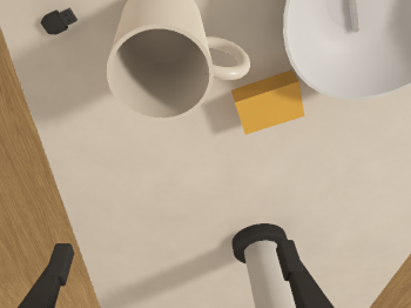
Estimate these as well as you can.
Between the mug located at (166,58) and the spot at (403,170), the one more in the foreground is the mug located at (166,58).
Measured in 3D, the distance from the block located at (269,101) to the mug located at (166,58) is 12 cm.
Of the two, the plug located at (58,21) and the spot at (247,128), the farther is the spot at (247,128).
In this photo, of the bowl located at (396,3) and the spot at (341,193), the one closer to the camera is the bowl located at (396,3).
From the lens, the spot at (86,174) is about 43 cm away.
